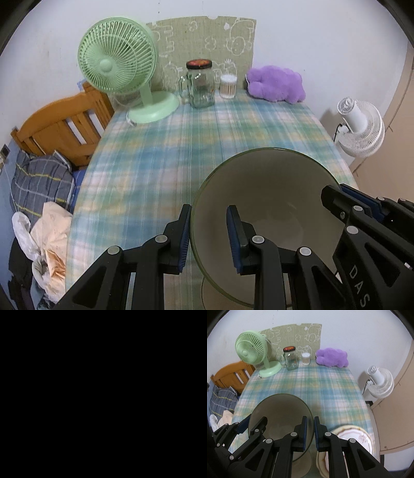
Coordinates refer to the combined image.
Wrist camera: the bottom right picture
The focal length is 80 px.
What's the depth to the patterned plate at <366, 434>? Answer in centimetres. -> Estimated at 20.0cm.
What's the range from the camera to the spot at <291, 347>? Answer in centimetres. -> I'd estimate 36.1cm.
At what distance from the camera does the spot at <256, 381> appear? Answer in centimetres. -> It's 40.3cm away.
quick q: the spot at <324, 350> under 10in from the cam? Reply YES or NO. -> NO
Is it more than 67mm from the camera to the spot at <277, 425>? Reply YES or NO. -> YES
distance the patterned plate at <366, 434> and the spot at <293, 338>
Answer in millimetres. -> 608mm
